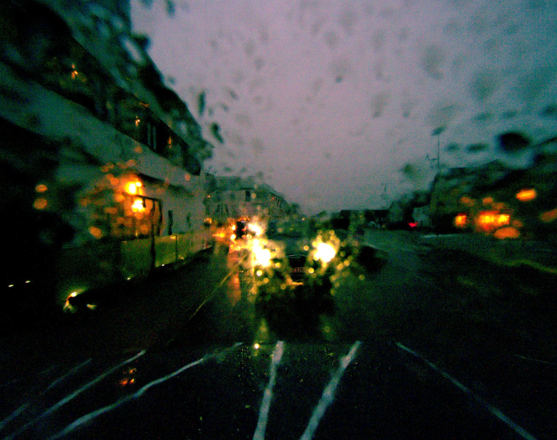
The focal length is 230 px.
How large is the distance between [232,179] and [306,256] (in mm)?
53912

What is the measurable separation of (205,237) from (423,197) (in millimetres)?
63457

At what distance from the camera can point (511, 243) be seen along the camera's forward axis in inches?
499

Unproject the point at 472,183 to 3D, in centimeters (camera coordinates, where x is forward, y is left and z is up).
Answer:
(3802, -3239, 611)

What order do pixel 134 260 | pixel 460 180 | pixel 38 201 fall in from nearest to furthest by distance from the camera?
pixel 134 260 < pixel 38 201 < pixel 460 180

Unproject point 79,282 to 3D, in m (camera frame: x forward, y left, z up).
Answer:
(3.67, 3.17, -1.00)

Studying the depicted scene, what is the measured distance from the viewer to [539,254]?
8959 mm

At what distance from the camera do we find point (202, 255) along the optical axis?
32.2 feet

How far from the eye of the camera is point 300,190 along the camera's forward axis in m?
4.92

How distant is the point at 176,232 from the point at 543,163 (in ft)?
137

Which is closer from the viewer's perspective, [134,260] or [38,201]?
[134,260]

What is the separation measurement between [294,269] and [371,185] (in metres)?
5.37

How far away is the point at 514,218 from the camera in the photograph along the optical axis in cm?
2846

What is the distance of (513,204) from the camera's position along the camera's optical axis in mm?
28476

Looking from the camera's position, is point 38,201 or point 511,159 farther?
point 511,159

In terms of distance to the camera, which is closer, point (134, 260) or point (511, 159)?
point (134, 260)

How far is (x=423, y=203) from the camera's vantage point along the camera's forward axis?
58.1 metres

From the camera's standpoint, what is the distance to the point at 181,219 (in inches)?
528

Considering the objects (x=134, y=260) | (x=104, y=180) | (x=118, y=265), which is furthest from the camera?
(x=104, y=180)

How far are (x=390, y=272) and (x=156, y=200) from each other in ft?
33.4

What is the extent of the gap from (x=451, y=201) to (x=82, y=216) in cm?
5292

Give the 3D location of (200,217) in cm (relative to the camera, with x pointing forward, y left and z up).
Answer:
(1703, 574, 14)

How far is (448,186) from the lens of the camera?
44.1 meters
